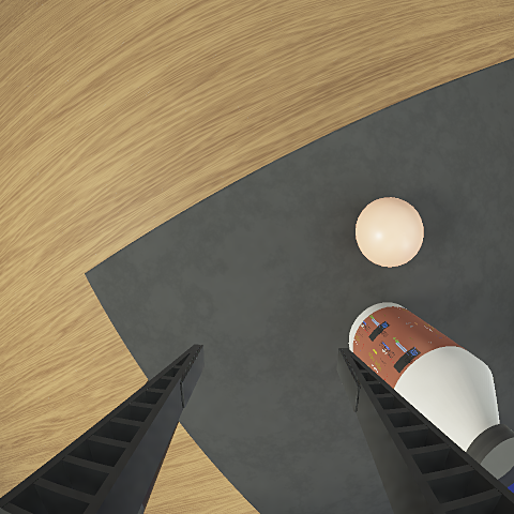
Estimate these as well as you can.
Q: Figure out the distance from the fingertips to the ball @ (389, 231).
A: 13.0 cm
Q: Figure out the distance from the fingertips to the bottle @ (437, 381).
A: 9.4 cm
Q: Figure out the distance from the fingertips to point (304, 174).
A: 17.1 cm
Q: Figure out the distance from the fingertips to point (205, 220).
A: 15.6 cm
